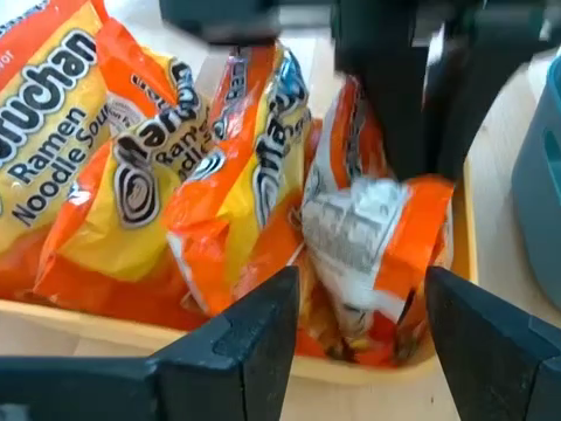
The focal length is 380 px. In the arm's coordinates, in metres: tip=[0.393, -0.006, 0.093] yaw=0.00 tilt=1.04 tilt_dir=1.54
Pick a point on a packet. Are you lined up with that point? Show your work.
Packet: pixel (246, 177)
Where the gripper would land if lowered vertically: (349, 330)
Offset right in the picture ≈ -0.036 m
Offset up in the picture ≈ 0.028 m
Picture right, in the arm's axes = (cos(yaw), sin(yaw)) = (cos(0.00), sin(0.00)) = (1.000, 0.000)
Picture up, in the arm's axes = (-sin(yaw), cos(yaw)) = (0.000, 1.000)
Move = offset right × picture right + offset up × picture up = -0.036 × (1.000, 0.000) + 0.028 × (0.000, 1.000) = (-0.036, 0.028) m
New position = tip + move = (0.393, -0.006) + (-0.036, 0.028) = (0.357, 0.022) m
Distance to move = √((-0.036)² + 0.028²) = 0.046 m
Lined up (within 0.02 m)? 0.046 ≥ 0.02, so no
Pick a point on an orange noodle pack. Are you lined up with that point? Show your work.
Orange noodle pack: pixel (110, 276)
Where the gripper would land if lowered vertically: (349, 330)
Offset right in the picture ≈ -0.080 m
Offset up in the picture ≈ 0.007 m
Picture right, in the arm's axes = (cos(yaw), sin(yaw)) = (cos(0.00), sin(0.00)) = (1.000, 0.000)
Picture up, in the arm's axes = (-sin(yaw), cos(yaw)) = (0.000, 1.000)
Move = offset right × picture right + offset up × picture up = -0.080 × (1.000, 0.000) + 0.007 × (0.000, 1.000) = (-0.080, 0.007) m
New position = tip + move = (0.393, -0.006) + (-0.080, 0.007) = (0.313, 0.001) m
Distance to move = √((-0.080)² + 0.007²) = 0.080 m
Lined up (within 0.02 m)? 0.080 ≥ 0.02, so no
